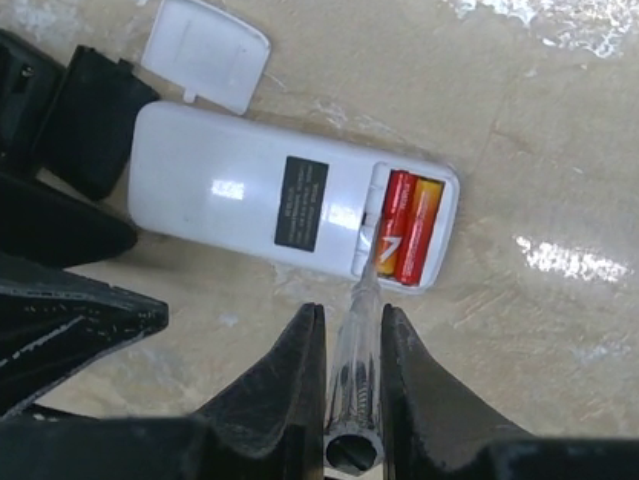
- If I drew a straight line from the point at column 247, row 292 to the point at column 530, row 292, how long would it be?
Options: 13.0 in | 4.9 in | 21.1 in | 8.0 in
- 4.9 in
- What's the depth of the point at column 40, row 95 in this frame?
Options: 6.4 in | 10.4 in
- 10.4 in
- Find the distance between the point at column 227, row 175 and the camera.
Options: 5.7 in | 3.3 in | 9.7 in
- 9.7 in
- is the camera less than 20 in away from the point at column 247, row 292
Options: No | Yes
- Yes
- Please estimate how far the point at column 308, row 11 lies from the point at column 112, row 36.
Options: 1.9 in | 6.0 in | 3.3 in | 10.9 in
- 3.3 in
